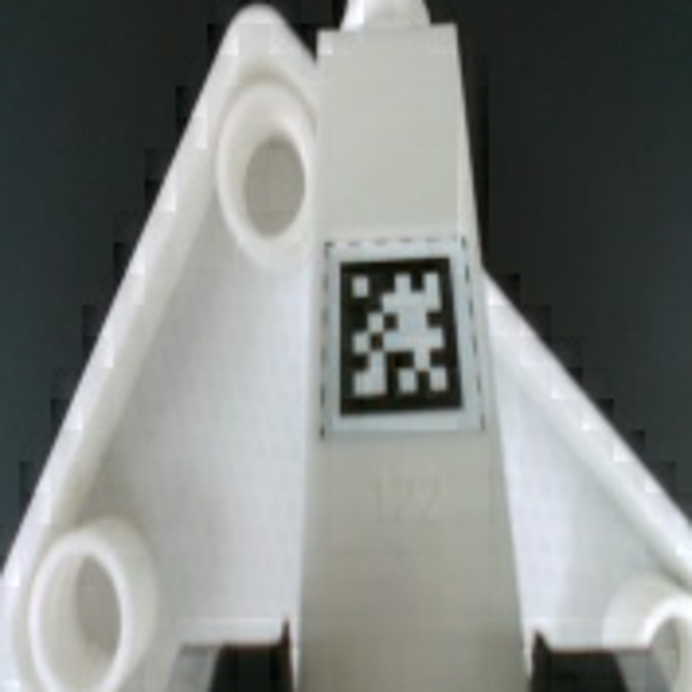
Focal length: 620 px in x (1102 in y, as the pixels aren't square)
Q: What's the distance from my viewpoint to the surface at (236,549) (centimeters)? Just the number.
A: 22.6
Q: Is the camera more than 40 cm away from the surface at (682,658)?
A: nope
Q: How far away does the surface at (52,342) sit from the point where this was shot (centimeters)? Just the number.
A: 23.3
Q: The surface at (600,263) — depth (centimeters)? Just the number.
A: 22.8
